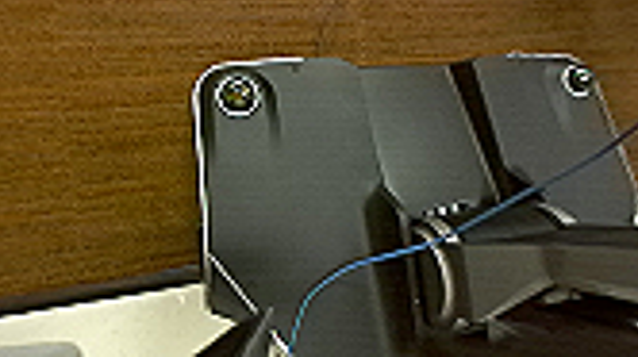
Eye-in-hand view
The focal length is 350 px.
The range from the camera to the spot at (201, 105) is 0.448 m.
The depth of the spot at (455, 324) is 0.364 m.
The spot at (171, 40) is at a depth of 0.613 m.
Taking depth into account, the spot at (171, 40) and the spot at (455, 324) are 0.618 m apart.
